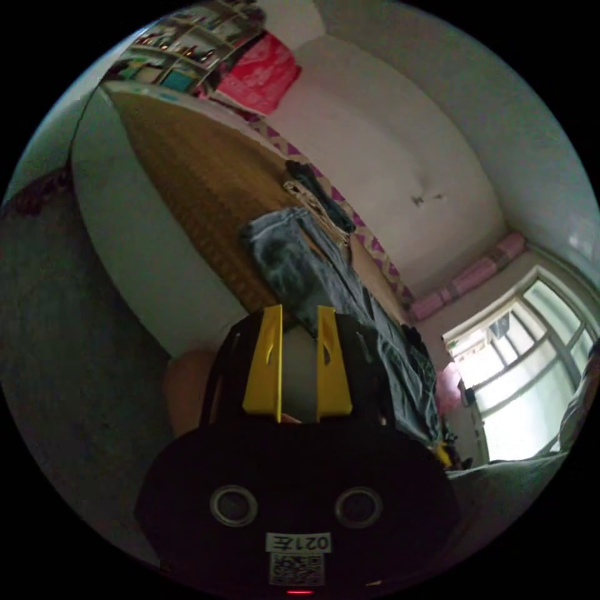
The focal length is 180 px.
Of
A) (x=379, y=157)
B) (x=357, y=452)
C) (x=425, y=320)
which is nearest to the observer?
(x=357, y=452)

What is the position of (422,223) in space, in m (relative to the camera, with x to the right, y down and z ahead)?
(1.484, -1.031, 1.774)

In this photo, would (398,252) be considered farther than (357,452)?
Yes

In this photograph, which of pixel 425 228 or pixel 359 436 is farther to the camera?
pixel 425 228

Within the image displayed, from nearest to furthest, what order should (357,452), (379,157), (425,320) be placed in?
(357,452) → (379,157) → (425,320)

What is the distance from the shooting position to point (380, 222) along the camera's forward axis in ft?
6.34

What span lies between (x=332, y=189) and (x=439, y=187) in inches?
53.19

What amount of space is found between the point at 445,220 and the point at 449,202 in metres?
0.25

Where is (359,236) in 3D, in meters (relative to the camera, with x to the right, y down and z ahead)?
(0.696, -0.881, 2.085)

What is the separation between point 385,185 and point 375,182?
5.25 inches

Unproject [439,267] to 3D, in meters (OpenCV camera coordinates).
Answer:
(1.839, -0.527, 1.962)

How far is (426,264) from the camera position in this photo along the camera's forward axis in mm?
2010

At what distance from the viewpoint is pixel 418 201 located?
1.66m

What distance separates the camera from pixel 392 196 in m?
1.73

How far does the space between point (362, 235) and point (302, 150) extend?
1305 millimetres

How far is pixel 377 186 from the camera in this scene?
1711 millimetres

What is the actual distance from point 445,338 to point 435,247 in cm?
116.8

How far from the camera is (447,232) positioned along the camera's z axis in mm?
1707

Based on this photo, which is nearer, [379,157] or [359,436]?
[359,436]

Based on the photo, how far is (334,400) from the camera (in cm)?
6.4

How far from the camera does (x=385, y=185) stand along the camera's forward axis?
168.4 cm

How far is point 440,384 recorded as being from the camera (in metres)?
1.08

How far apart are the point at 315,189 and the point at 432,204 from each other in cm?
202.1
